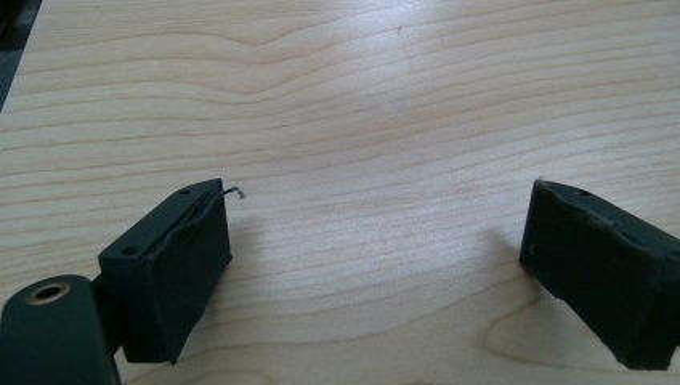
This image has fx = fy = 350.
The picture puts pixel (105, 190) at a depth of 11.2 centimeters.
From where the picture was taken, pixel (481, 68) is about 13.2 centimeters away.
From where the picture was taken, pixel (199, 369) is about 9.0 centimeters away.
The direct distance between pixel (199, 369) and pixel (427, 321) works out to 6.1 centimeters.
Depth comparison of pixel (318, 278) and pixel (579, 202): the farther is pixel (318, 278).
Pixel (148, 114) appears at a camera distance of 12.5 centimeters.
